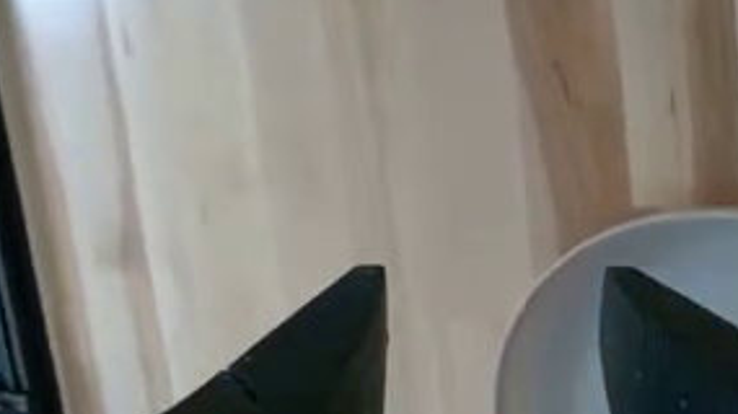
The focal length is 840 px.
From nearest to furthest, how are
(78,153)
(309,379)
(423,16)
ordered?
1. (309,379)
2. (423,16)
3. (78,153)

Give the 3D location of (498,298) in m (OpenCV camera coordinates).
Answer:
(0.057, 0.040, 0.366)

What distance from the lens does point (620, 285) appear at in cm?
9.7

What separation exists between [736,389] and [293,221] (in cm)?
34.9

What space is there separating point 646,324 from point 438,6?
0.280 metres

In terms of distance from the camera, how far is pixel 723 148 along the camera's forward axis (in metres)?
0.303

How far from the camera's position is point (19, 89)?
0.493 metres

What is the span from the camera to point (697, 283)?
31.8 centimetres

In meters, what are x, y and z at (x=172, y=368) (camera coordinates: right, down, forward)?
(-0.108, 0.089, 0.480)

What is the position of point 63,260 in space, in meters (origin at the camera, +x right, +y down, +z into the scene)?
(-0.177, 0.030, 0.506)

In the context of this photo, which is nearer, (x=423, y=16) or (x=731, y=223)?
(x=731, y=223)

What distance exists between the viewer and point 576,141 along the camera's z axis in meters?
0.331

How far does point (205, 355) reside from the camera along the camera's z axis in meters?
0.464

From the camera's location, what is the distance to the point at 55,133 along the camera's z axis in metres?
0.485

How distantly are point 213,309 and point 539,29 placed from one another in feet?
0.759

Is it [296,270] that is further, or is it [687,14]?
[296,270]

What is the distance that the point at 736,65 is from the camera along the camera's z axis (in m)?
0.294

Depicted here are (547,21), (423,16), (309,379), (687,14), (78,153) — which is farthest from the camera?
(78,153)

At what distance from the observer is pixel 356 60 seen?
37.5 centimetres

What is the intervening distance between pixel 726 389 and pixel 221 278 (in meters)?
0.390

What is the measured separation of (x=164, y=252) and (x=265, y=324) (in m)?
0.072

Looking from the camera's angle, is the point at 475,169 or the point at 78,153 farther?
the point at 78,153

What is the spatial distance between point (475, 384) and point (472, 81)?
0.449ft
